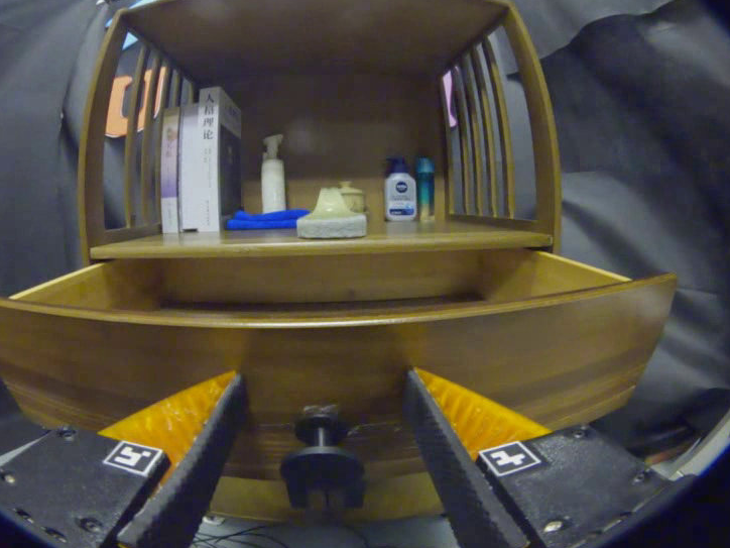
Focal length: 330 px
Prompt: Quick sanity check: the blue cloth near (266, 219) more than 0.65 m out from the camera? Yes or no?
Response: no

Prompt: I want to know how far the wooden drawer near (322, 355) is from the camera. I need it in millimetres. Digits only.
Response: 142

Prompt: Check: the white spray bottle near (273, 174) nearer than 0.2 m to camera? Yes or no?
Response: no

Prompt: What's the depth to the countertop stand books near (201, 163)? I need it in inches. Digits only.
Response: 16.6

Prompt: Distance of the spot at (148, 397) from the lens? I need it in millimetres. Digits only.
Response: 135

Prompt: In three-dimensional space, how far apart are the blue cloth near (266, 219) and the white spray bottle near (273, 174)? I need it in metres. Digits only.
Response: 0.137

